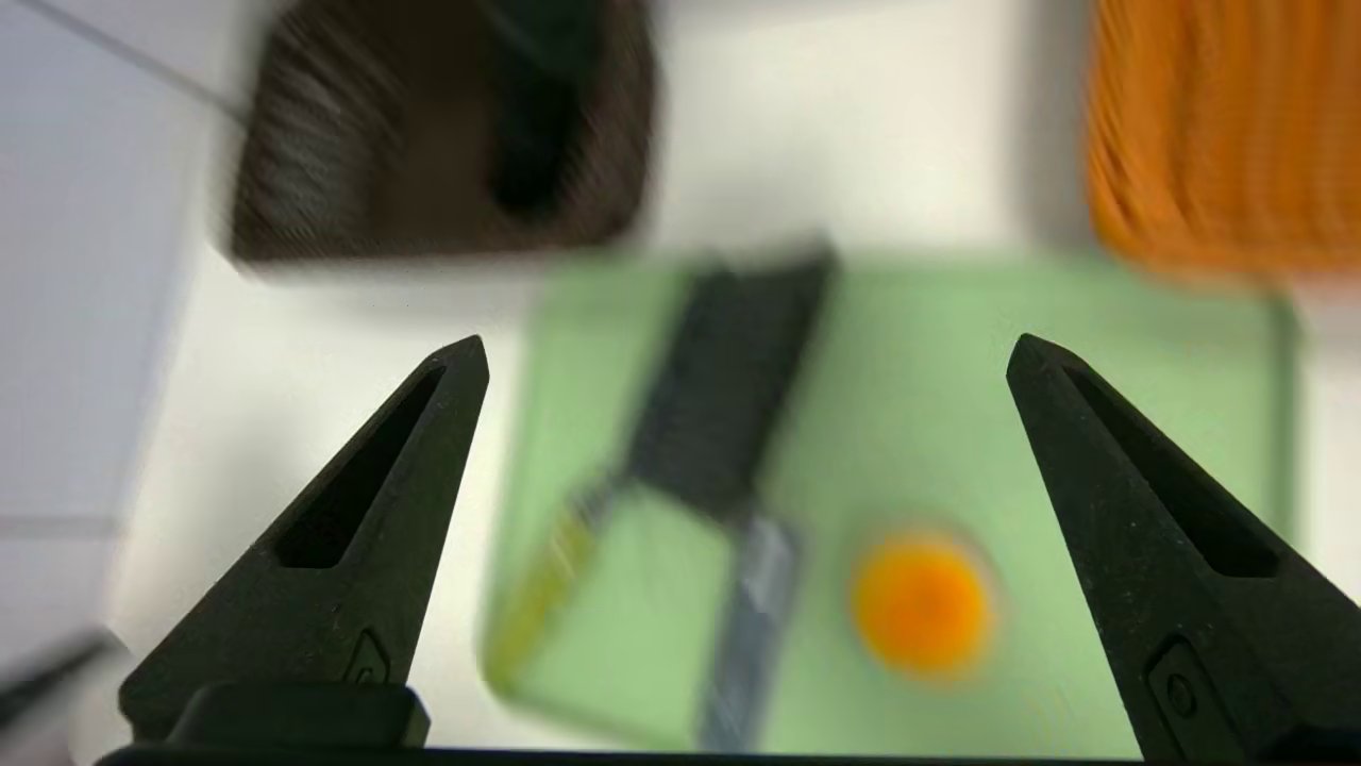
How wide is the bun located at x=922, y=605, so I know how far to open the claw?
5.6 centimeters
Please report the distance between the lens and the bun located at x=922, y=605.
29.3 centimeters
